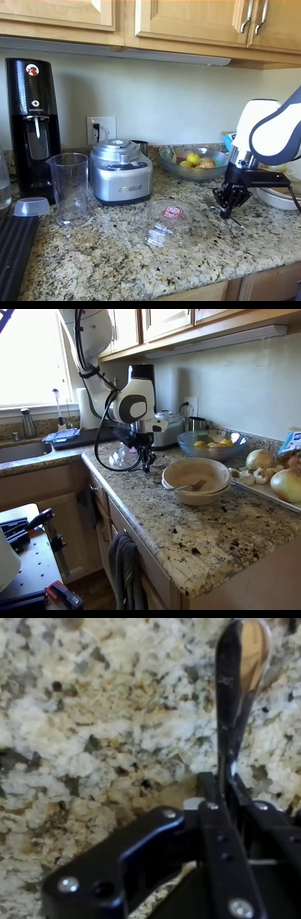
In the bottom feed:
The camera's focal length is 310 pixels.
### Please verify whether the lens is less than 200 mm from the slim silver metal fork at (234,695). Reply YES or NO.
YES

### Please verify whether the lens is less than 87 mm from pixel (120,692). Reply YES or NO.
NO

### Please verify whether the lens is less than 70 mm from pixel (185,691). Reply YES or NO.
NO

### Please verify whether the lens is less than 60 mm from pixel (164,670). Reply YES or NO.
NO

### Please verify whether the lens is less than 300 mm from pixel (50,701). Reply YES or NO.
YES

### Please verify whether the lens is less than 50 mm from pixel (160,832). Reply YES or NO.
NO

